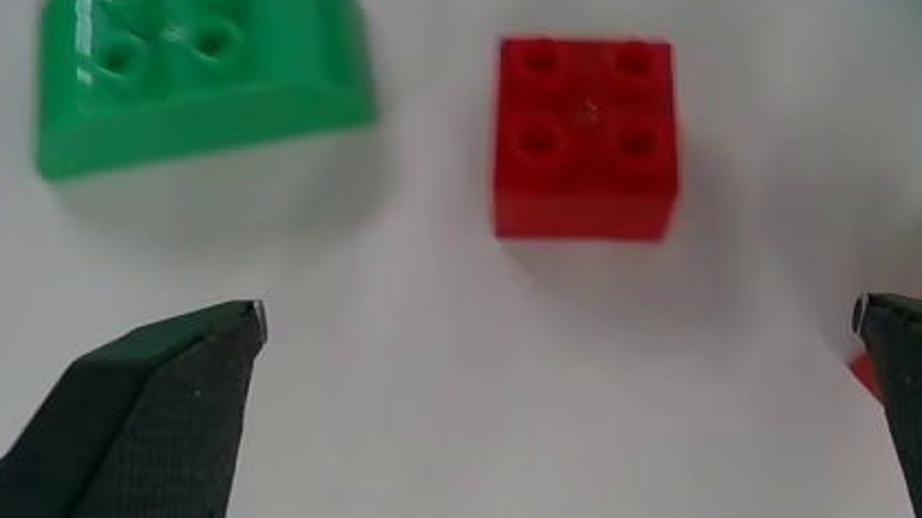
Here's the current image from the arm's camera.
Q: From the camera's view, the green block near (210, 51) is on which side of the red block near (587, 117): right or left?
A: left
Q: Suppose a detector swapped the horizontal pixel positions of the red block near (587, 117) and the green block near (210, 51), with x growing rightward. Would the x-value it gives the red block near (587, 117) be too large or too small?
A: too small
